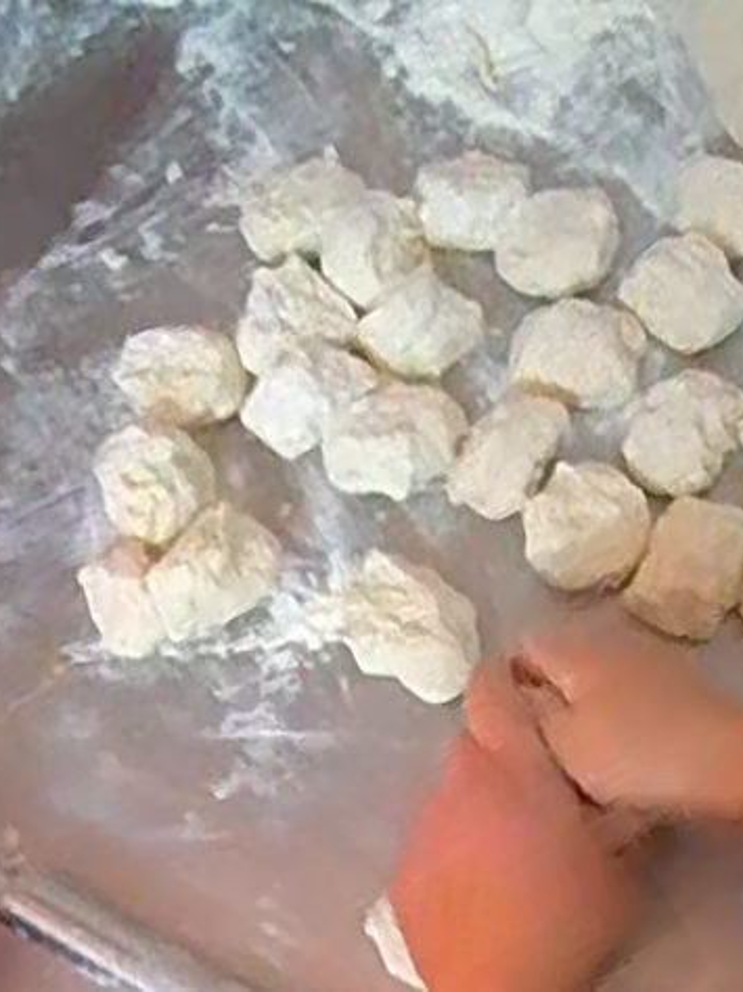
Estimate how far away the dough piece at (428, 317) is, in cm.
60.2
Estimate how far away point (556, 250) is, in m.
0.61
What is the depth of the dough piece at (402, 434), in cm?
58.2
